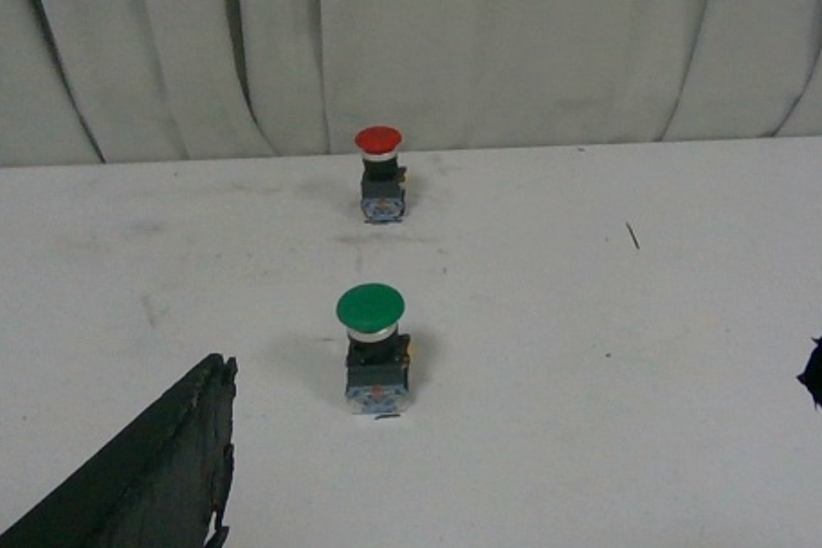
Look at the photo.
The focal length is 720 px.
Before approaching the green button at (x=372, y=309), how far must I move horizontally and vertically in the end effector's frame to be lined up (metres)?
left: 0.046 m, down: 0.185 m
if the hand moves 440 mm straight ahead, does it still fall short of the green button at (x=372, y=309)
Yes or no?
no
